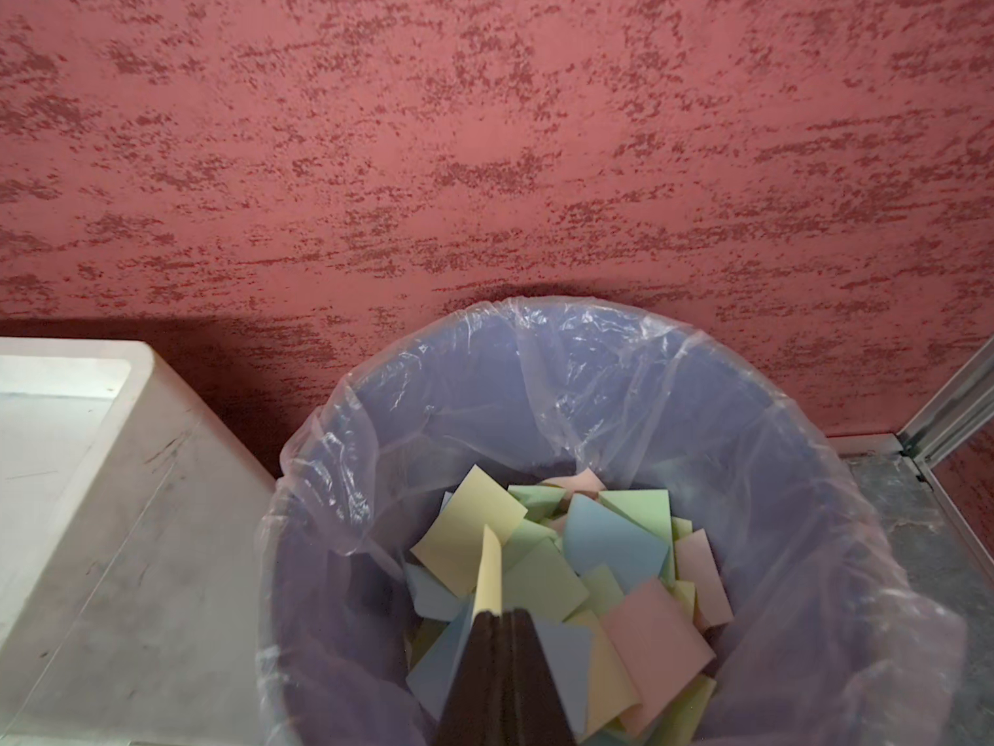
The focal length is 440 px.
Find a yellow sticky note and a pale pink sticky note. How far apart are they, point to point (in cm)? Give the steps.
Yellow sticky note: at (480, 505), depth ≈ 32.4 cm
Pale pink sticky note: at (694, 558), depth ≈ 29.2 cm
Difference in the image plane ≈ 14.5 cm
Depth difference = 32.4 - 29.2 = 3.2 cm
Total distance = sqrt(difference in the image plane^2 + depth difference^2) = sqrt(14.5^2 + 3.2^2) = 14.8 cm
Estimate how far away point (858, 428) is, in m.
0.501
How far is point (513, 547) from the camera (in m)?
0.305
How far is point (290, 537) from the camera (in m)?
0.197
